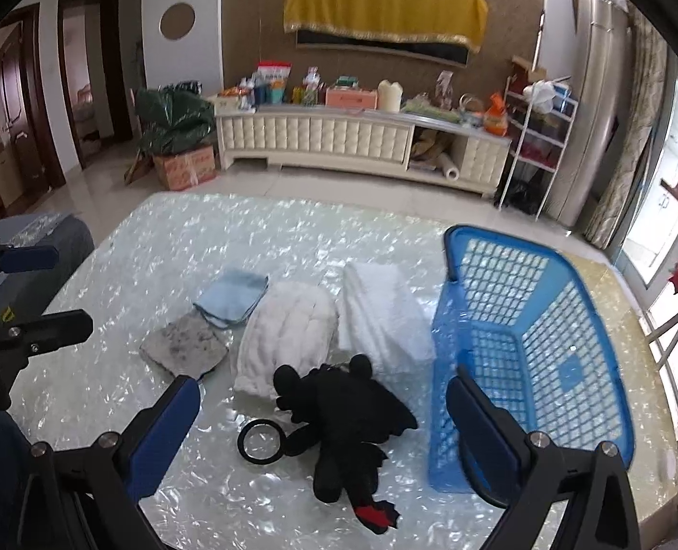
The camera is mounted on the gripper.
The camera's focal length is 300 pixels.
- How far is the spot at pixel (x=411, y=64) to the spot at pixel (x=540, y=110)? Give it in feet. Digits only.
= 2.6
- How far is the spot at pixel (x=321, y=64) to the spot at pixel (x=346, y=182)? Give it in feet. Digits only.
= 2.6
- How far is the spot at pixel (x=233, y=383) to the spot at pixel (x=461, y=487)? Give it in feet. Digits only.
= 0.8
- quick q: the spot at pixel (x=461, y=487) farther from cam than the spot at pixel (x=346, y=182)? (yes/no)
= no
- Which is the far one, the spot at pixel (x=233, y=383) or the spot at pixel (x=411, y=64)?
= spot at pixel (x=411, y=64)
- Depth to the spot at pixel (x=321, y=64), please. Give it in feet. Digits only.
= 4.7
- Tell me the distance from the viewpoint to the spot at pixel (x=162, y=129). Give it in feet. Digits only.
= 4.5
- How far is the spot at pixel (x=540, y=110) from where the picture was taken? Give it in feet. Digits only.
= 3.7
